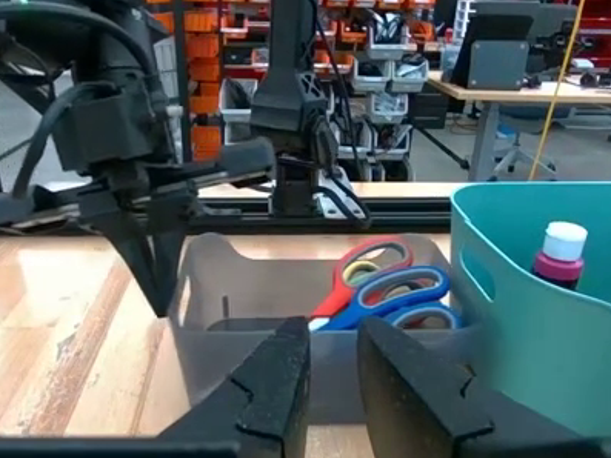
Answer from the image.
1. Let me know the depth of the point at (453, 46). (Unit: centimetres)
218
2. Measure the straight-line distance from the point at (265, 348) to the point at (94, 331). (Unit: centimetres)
37
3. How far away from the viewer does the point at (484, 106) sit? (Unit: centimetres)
247
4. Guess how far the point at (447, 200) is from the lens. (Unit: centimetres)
66
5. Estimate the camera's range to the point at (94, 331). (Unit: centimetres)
41
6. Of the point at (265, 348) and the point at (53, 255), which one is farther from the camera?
point at (53, 255)
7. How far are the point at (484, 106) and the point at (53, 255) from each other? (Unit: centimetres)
234
